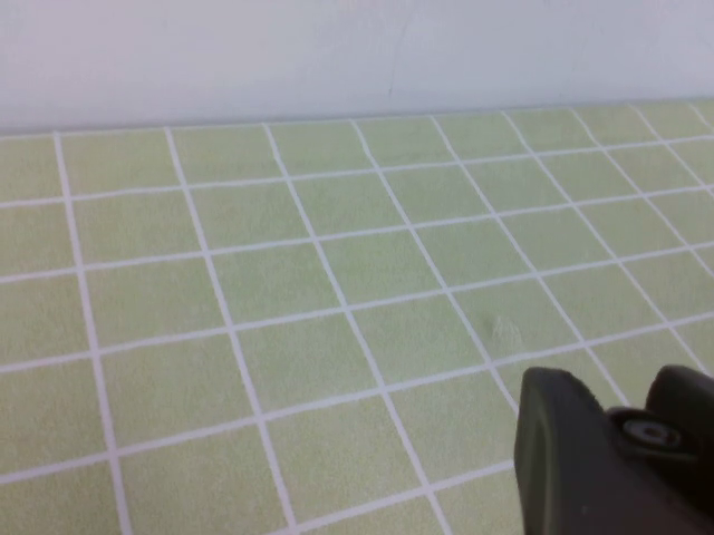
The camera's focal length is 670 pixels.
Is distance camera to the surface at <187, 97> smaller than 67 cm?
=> Yes.
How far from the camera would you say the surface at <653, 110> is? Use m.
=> 0.428 m.
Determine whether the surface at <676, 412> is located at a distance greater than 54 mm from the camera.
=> Yes.
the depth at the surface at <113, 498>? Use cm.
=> 21.1 cm.
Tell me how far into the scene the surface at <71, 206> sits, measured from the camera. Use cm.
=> 28.7 cm.
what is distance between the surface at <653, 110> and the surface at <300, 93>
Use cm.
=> 23.0 cm.
